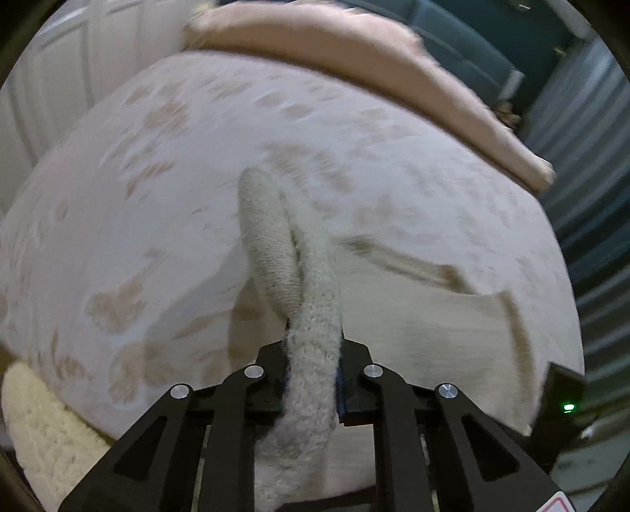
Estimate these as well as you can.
distance from camera to the spot at pixel <252, 85>: 41.2 cm.
distance from camera to the spot at pixel <447, 393>: 6.4 cm.
distance from camera to the spot at pixel <308, 413>: 6.7 cm.
distance from camera to the spot at pixel <428, 273>: 30.1 cm.
distance from camera to the spot at pixel <361, 351>: 9.1 cm.
distance from camera to the spot at pixel <466, 335>: 26.4 cm.
distance from camera to the spot at pixel <174, 277>: 20.7 cm.
